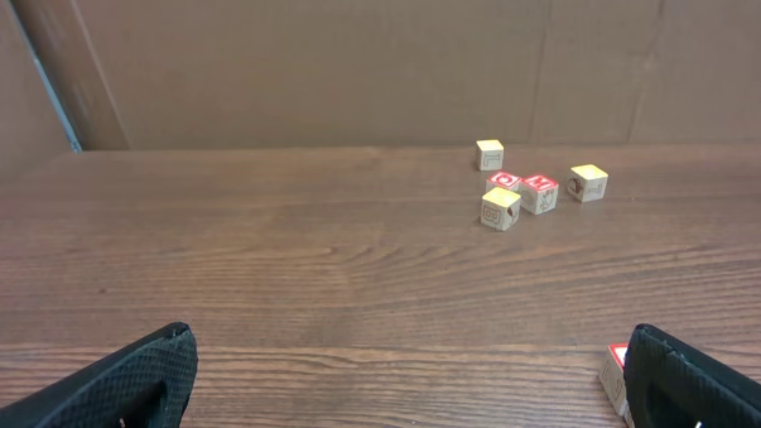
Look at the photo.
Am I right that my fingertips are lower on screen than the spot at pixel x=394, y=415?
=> No
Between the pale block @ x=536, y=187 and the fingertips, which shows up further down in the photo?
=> The fingertips
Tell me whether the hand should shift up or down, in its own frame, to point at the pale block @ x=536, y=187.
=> Down
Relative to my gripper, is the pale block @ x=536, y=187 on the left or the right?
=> Right
